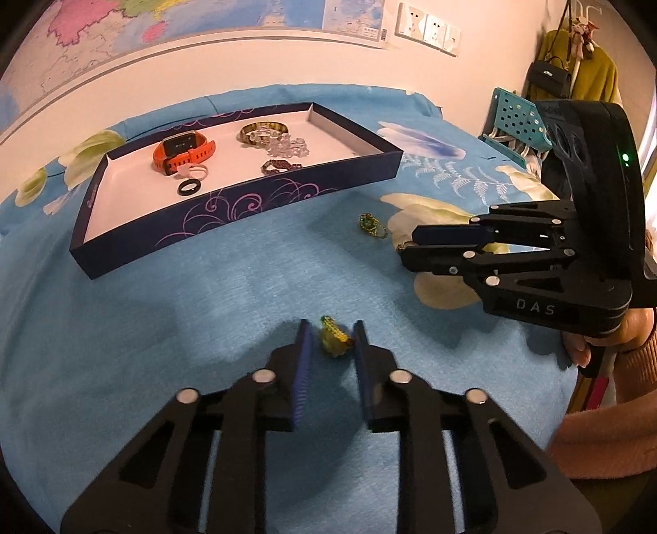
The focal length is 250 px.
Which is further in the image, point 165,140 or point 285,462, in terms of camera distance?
point 165,140

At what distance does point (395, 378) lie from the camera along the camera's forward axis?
0.252 ft

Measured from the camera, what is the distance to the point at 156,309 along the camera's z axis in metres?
0.122

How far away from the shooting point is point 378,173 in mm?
226

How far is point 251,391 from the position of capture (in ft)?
0.233

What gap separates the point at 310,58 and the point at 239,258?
1.310ft

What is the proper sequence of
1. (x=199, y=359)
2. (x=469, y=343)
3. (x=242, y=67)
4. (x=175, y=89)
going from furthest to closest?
(x=242, y=67) → (x=175, y=89) → (x=469, y=343) → (x=199, y=359)

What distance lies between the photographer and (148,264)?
5.56 inches

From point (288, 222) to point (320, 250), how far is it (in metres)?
0.035

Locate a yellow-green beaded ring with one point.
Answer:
(335, 341)

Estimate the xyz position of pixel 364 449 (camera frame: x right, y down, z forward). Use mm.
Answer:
(15, 84, 92)

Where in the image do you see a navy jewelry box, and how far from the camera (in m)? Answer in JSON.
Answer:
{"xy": [230, 214], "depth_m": 0.169}

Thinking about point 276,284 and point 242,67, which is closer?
point 276,284

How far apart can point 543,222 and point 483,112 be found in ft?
2.958

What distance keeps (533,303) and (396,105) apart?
1.765 ft

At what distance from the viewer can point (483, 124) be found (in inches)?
29.32

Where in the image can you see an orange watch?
(183,150)

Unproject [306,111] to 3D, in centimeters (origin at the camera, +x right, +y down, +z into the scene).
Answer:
(-3.5, -22.4, 31.8)

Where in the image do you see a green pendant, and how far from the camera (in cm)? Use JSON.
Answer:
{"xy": [372, 224], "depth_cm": 18.4}

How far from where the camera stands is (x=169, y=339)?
11.2cm

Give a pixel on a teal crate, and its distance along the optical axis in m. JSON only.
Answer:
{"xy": [518, 119], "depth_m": 0.616}

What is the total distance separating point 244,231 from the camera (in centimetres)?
17.1
